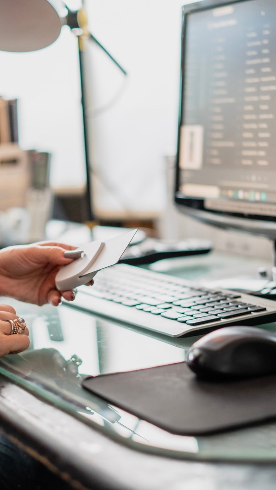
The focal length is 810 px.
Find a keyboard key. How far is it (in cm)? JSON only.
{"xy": [203, 320], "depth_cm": 86.8}
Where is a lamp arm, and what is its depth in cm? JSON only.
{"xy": [82, 25], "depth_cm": 127.8}
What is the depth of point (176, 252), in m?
1.286
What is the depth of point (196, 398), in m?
0.717
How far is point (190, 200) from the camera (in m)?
1.207
